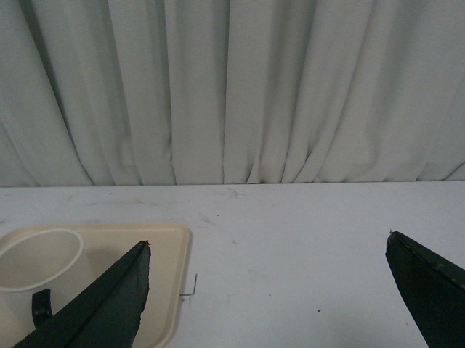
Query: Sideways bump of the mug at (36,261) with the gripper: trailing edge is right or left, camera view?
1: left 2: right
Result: 2
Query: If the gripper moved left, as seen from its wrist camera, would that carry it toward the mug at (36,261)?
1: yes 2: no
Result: 1
